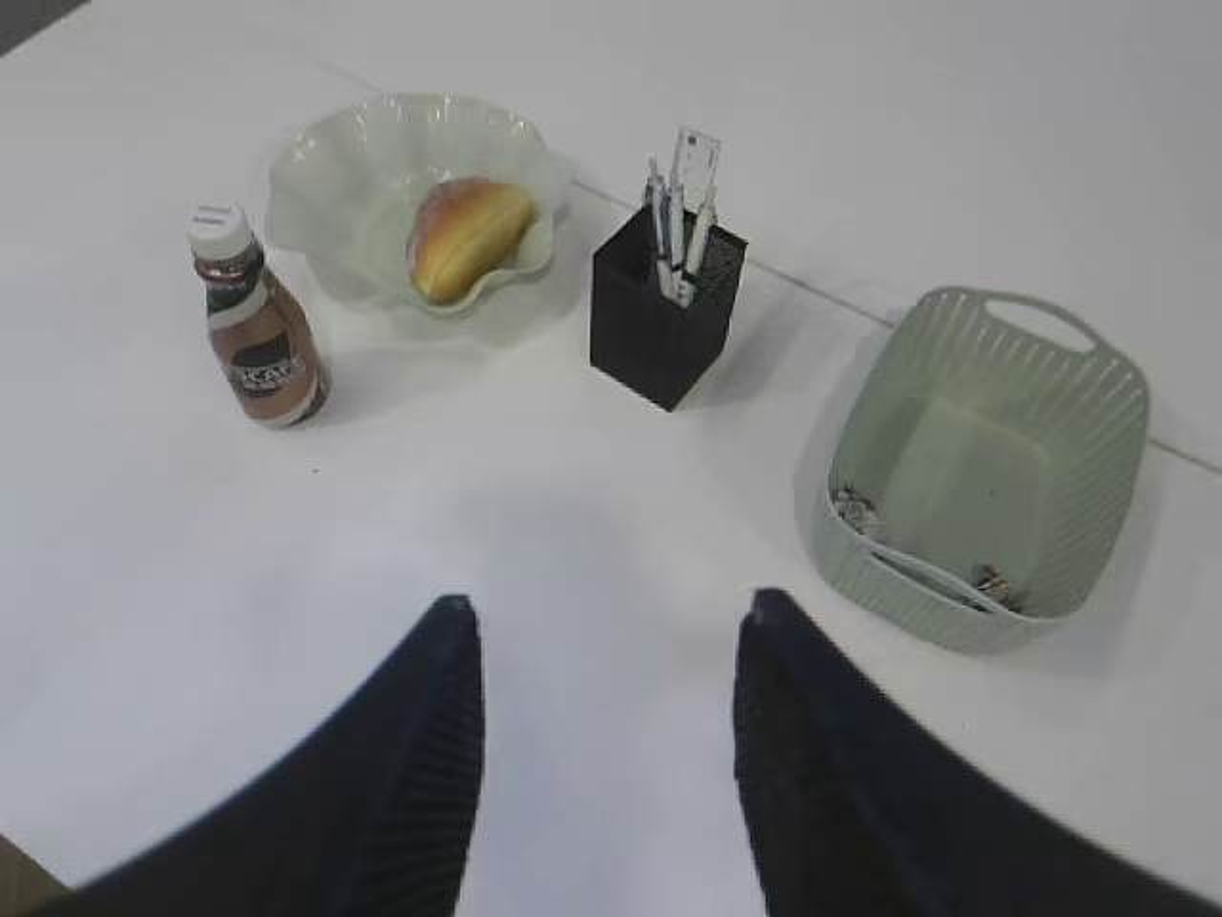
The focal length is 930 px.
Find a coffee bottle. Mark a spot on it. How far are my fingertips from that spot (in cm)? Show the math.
Where the fingertips would meet: at (605, 618), depth: about 12.1 cm
Coffee bottle: at (260, 335), depth: about 55.4 cm
Ahead = object depth - fingertip depth = 55.4 - 12.1 = 43.3 cm
Right of the fingertips: about -20.7 cm
Down from the fingertips: about -7.6 cm
Straight-line distance = sqrt(ahead^2 + right^2 + down^2) = sqrt(43.3^2 + (-20.7)^2 + (-7.6)^2) = 48.6 cm
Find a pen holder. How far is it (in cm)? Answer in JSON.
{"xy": [655, 344], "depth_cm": 60.5}
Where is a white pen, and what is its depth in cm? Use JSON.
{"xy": [707, 205], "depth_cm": 58.9}
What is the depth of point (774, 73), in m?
0.86
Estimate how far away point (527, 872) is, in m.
0.49
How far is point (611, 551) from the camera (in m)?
0.59
